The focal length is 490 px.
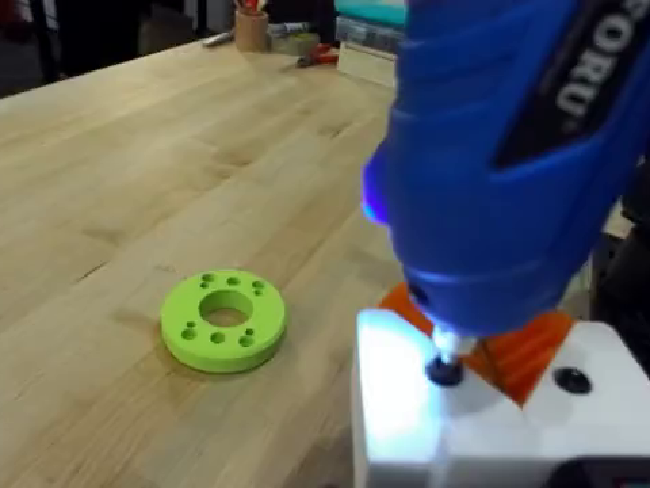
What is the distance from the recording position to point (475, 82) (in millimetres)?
68

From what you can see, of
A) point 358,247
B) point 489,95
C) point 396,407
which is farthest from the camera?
point 358,247

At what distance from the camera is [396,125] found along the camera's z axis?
81mm

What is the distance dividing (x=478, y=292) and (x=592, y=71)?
36mm

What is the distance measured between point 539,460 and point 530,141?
5.0 centimetres

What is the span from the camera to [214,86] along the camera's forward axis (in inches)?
28.18

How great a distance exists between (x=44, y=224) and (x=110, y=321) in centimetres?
13.4

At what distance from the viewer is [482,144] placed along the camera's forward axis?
0.070 m

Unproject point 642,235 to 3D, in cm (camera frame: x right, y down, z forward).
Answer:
(25.9, -0.7, 39.6)

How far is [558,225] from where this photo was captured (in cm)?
7.5

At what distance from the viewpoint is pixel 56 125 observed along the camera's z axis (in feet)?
1.837

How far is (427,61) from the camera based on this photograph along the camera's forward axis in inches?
2.84

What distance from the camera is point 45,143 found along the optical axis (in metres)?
0.527

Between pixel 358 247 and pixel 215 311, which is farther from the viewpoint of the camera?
pixel 358 247

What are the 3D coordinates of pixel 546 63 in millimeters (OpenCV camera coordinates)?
(29, -23, 63)

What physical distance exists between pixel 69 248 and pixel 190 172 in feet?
0.504

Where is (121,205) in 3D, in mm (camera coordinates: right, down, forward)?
(-188, -36, 460)

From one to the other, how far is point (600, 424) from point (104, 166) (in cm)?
51.8

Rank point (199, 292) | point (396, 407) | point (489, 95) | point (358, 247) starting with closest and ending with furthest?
point (489, 95) → point (396, 407) → point (199, 292) → point (358, 247)

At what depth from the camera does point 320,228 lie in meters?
0.475

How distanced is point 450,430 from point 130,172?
0.485m

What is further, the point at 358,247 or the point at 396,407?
the point at 358,247

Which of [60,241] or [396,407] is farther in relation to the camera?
[60,241]
